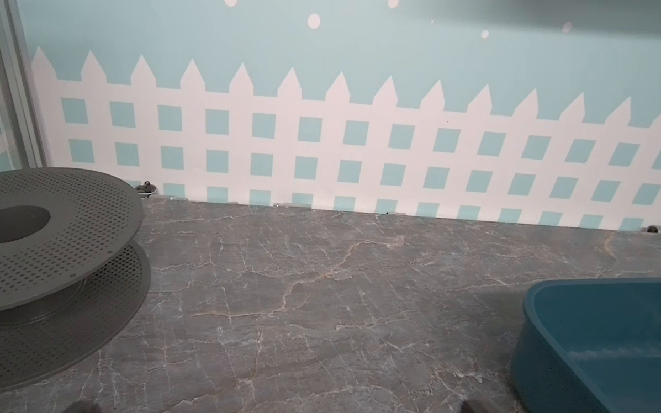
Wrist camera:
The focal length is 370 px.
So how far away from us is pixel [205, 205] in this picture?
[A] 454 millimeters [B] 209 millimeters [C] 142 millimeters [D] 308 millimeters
[A]
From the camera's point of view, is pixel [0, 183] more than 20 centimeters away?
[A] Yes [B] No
[A]
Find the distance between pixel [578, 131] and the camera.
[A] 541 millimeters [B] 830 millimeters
[A]
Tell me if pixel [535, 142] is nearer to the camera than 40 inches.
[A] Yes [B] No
[A]
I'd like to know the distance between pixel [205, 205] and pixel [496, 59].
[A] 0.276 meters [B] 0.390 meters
[B]
